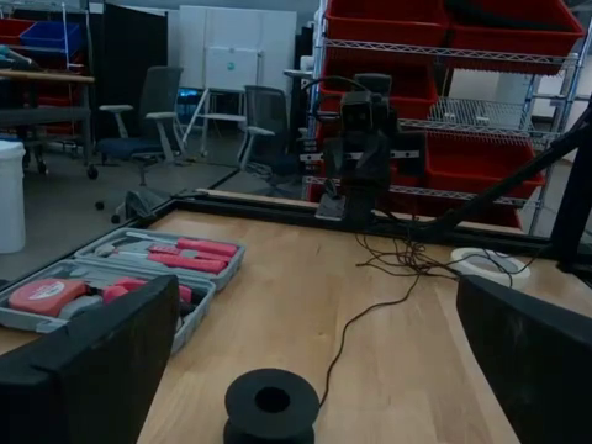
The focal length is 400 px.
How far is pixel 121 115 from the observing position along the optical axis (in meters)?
3.40

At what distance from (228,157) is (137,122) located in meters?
1.71

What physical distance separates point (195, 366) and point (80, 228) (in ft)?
9.19

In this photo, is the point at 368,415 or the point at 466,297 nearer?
the point at 466,297

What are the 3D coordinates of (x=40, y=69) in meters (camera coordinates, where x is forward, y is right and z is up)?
(3.492, -2.283, 1.358)

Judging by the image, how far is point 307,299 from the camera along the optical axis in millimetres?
523

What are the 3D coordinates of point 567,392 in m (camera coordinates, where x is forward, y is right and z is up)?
(0.073, 0.050, -0.031)

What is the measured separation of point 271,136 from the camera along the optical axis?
3.49 meters

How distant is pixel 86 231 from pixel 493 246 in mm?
2706

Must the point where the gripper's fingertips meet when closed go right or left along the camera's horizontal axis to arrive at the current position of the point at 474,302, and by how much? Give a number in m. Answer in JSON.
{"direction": "right", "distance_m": 0.037}

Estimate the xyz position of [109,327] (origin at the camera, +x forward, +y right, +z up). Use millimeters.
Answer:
(73, -35, -20)

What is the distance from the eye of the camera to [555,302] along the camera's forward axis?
22.48 inches

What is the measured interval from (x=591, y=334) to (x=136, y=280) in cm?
47.4

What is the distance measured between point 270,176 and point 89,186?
1.83 m

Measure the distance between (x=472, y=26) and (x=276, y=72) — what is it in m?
3.52

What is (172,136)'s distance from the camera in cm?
316.2

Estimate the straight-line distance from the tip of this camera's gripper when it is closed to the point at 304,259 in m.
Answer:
0.54

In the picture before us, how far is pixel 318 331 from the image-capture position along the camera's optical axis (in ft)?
1.49

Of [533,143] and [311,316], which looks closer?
[311,316]

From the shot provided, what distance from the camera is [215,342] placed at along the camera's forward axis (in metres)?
0.41

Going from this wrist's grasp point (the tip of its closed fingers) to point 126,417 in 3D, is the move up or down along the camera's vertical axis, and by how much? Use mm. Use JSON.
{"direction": "down", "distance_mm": 18}

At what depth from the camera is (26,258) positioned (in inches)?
90.16

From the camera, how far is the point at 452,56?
73.33 inches

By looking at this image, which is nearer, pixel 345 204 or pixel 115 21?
pixel 345 204

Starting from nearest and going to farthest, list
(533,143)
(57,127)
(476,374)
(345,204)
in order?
1. (476,374)
2. (345,204)
3. (533,143)
4. (57,127)

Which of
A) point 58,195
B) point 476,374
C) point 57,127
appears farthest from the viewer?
point 57,127

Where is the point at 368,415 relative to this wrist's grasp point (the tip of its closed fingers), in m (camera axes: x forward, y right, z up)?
(0.230, 0.053, -0.145)
